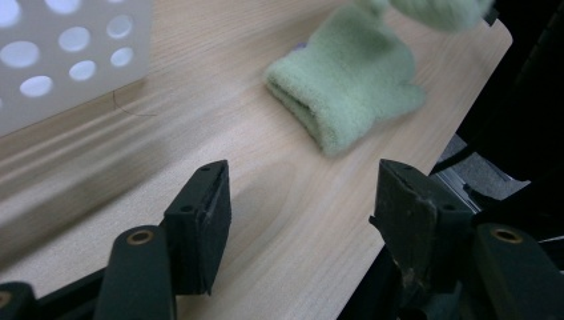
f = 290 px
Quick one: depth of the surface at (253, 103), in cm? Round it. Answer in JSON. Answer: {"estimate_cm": 16}
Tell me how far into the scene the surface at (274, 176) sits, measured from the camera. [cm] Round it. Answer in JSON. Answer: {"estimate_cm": 14}
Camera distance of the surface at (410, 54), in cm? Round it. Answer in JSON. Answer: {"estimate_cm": 20}
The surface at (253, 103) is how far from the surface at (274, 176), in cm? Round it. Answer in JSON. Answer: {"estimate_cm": 4}
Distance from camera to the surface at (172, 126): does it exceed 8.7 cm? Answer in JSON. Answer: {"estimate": true}
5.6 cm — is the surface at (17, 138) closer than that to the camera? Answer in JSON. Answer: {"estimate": false}
